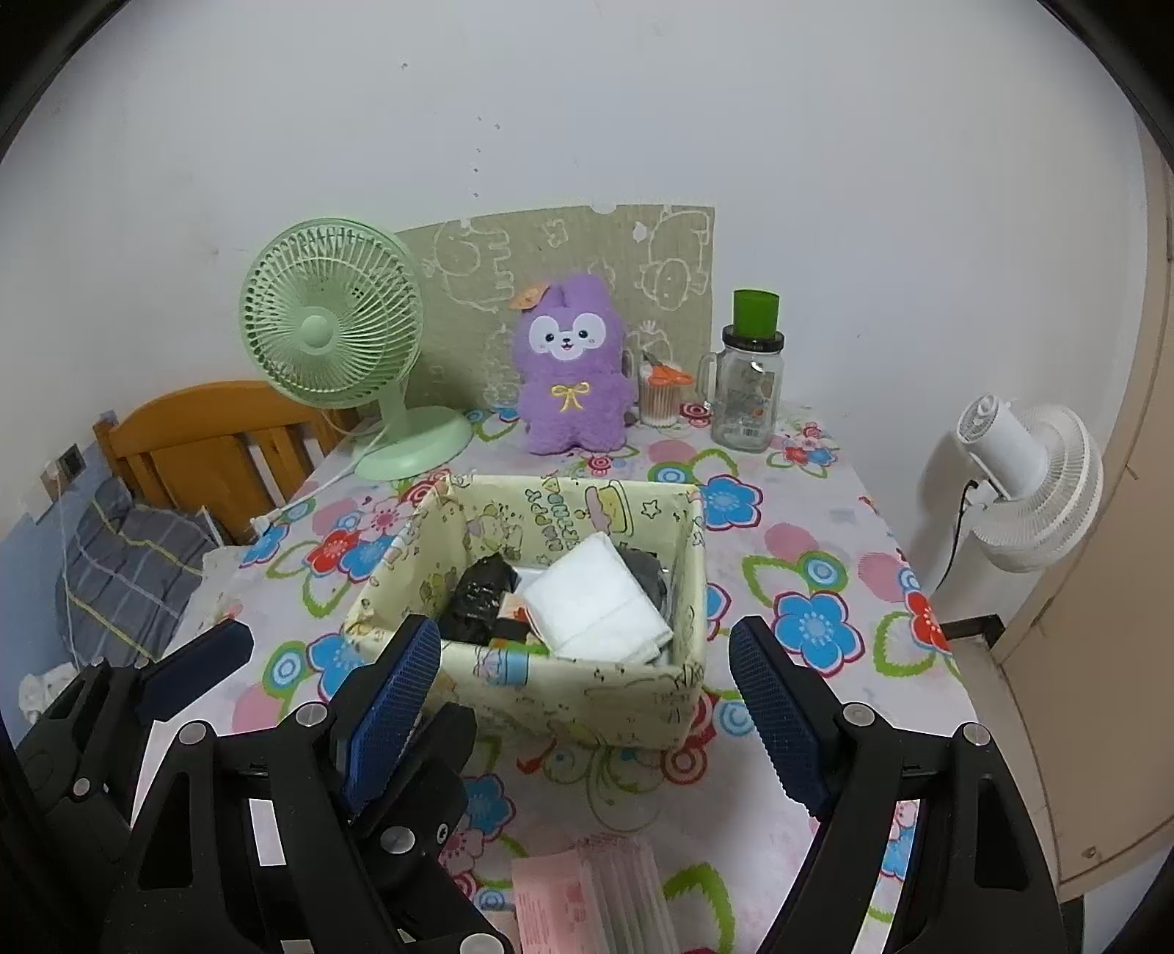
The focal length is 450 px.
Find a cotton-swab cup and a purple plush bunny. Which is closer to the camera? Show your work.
Cotton-swab cup: pixel (661, 397), depth ≈ 54.8 cm
Purple plush bunny: pixel (574, 368), depth ≈ 49.7 cm
Compare the depths: 49.7 < 54.8
Closer to the camera: purple plush bunny
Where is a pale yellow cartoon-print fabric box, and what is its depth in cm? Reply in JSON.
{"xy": [588, 690], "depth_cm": 20.3}
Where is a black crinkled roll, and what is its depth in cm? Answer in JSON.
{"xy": [478, 599], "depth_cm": 32.0}
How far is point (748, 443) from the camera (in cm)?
50.3
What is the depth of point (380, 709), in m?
0.076
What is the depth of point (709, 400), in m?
0.537
